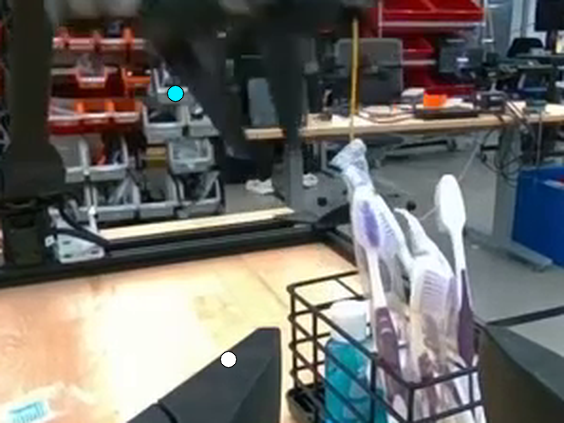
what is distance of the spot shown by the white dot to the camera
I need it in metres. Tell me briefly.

Roughly 0.09 m from the viewpoint.

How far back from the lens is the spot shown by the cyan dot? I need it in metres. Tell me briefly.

2.29 m.

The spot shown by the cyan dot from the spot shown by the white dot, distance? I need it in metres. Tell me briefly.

About 2.27 m, straight-line.

